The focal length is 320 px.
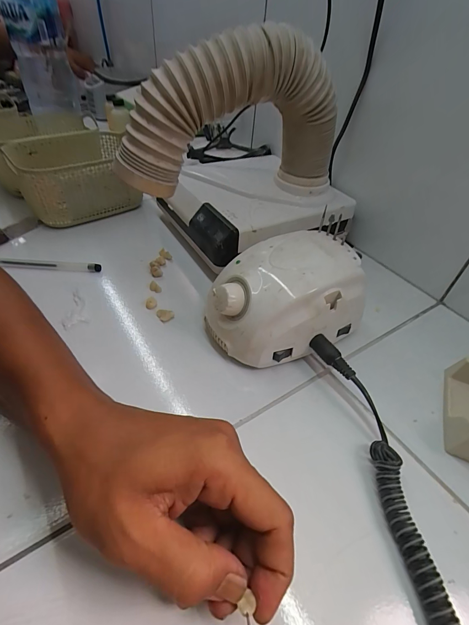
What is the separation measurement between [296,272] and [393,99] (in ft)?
0.955

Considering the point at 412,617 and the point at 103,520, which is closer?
the point at 103,520

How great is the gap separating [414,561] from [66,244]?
0.521 m

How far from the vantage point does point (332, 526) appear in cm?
21.1

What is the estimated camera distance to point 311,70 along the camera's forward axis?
0.946ft

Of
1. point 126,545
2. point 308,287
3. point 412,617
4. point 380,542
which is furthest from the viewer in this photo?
point 308,287

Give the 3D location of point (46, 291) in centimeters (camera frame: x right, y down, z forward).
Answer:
(-20.8, -2.3, 35.2)

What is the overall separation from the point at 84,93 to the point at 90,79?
0.223 feet

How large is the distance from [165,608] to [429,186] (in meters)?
0.601

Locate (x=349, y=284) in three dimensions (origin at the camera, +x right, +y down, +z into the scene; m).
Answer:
(0.102, -0.025, 0.281)

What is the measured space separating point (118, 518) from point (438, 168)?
59.0 centimetres

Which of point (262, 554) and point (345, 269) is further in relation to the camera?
point (345, 269)

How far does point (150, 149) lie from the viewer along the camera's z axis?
0.290 metres

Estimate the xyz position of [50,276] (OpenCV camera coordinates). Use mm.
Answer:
(-218, -43, 375)

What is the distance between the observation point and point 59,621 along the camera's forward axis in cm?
16.8

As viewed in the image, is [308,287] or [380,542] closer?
[380,542]

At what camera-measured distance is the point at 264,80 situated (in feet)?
0.894

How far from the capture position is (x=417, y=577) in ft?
0.605

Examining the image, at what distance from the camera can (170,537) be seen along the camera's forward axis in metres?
0.149

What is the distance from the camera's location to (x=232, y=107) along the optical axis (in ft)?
0.953

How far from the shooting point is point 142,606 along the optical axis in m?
0.174

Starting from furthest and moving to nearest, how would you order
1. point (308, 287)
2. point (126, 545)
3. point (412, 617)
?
point (308, 287) → point (412, 617) → point (126, 545)

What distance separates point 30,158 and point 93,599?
534 mm
